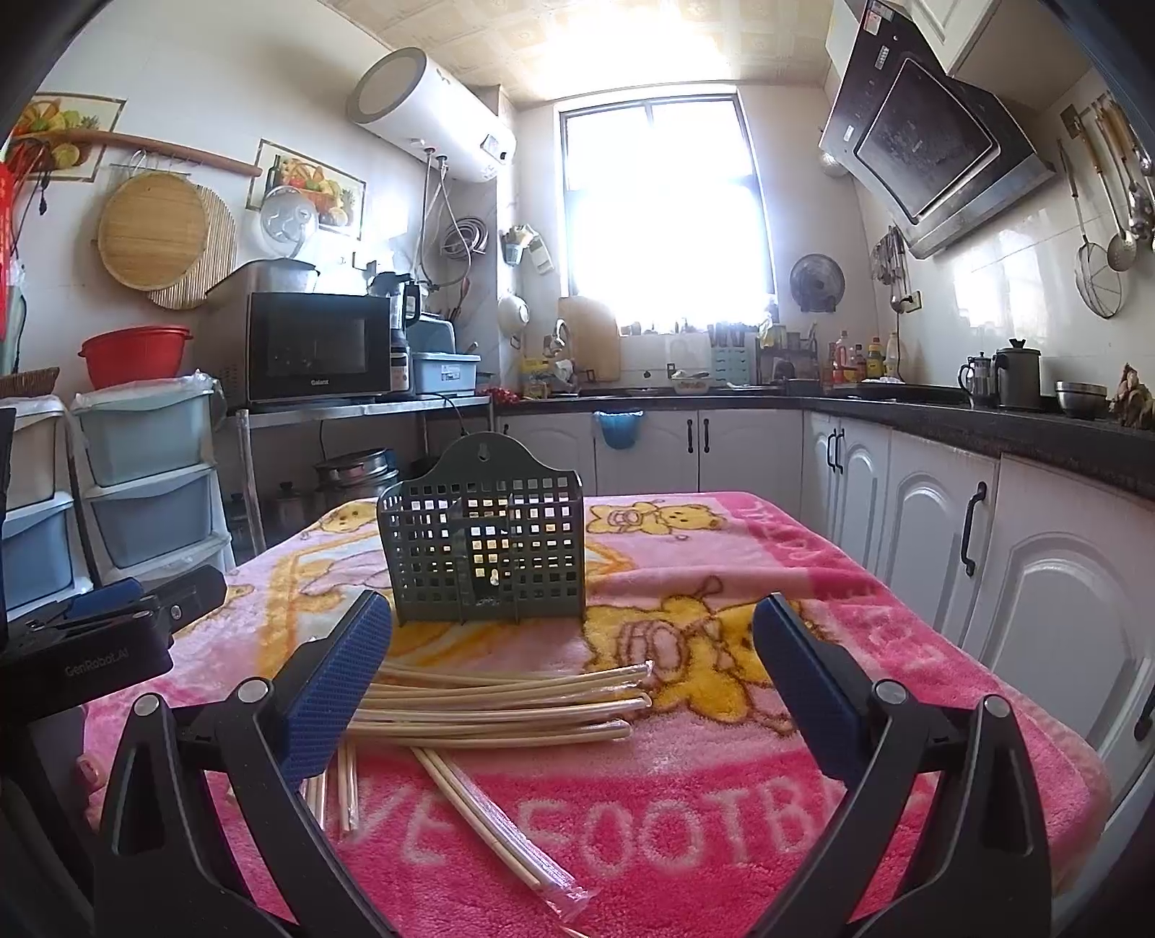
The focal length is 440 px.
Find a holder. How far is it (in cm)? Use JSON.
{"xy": [488, 545], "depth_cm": 36.8}
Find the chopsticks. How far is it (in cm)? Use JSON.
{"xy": [497, 703], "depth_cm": 25.3}
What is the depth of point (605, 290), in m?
2.267
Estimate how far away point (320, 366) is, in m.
0.908
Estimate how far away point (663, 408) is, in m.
1.643
